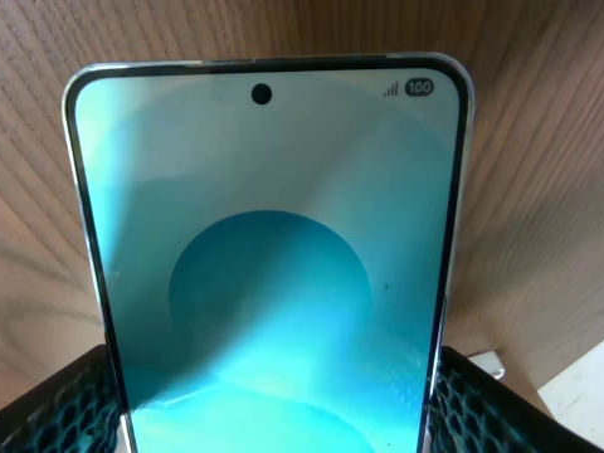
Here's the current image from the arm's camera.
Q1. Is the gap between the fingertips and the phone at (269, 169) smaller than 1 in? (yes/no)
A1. No.

